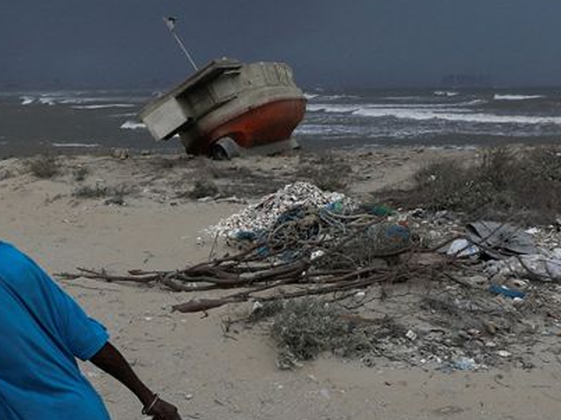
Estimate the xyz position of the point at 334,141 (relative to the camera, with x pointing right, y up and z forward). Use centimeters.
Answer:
(140, 180, 2534)

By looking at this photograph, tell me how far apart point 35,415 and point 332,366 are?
11.0 feet

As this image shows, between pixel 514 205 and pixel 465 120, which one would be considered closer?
pixel 514 205

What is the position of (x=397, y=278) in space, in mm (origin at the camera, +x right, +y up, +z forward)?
(851, -525, 6829)

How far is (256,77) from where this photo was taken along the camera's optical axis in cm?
1643

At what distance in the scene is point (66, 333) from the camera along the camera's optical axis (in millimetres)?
2396

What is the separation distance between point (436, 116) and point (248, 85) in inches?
907

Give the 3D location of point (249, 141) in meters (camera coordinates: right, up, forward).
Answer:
(-0.59, 1.20, 16.54)

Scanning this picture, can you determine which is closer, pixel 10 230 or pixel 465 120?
pixel 10 230

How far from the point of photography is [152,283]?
297 inches

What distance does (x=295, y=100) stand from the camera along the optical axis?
17.1 meters

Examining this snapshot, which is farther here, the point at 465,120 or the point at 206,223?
the point at 465,120

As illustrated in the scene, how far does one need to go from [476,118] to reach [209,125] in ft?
72.2

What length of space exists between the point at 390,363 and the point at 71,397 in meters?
3.43

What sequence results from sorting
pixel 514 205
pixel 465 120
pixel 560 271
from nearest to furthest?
pixel 560 271 → pixel 514 205 → pixel 465 120

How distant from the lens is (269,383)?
521 cm

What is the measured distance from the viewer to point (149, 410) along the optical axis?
2603mm

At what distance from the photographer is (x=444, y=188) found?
1015 centimetres

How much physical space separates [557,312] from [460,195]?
11.4ft

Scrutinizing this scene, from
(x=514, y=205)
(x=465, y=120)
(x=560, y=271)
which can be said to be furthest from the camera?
(x=465, y=120)

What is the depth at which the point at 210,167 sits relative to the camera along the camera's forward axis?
585 inches

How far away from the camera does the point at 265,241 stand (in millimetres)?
8138

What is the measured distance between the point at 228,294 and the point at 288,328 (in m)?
1.50
